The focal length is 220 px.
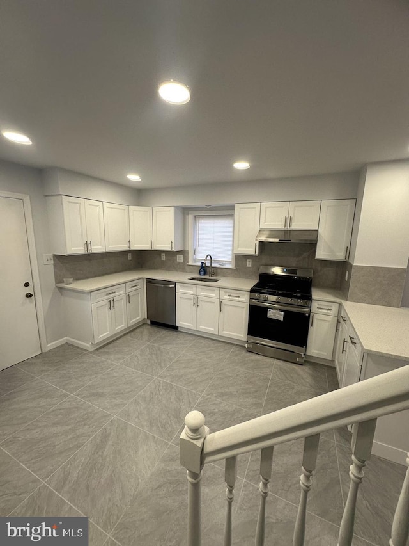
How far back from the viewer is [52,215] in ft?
10.0

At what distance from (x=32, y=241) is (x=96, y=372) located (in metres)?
1.89

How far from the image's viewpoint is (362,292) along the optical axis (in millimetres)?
2539

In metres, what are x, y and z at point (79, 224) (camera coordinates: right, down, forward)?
(-1.78, -0.69, 3.20)

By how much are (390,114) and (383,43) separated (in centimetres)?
69

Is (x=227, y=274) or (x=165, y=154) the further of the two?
(x=227, y=274)

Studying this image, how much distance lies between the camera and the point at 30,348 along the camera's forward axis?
3.04m

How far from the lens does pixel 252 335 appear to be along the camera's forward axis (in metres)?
3.25

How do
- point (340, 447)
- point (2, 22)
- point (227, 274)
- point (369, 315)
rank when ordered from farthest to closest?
1. point (227, 274)
2. point (369, 315)
3. point (340, 447)
4. point (2, 22)

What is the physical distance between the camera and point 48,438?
185 centimetres

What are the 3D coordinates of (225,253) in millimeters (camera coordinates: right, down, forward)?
(378, -349, 4094)

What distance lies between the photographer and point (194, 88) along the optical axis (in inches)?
48.9

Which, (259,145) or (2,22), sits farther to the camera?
(259,145)

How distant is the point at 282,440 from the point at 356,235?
2.60 meters

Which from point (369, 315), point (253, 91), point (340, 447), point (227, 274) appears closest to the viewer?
point (253, 91)

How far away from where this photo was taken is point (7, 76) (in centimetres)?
118

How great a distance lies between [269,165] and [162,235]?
2246 millimetres

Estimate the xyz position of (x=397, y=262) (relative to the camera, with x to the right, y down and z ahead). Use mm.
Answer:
(2034, -114, 2367)

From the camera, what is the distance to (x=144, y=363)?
2.93m

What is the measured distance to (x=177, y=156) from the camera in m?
2.37

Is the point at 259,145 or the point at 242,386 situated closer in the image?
the point at 259,145

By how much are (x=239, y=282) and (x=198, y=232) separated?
1344 millimetres

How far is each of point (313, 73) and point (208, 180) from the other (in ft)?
7.85
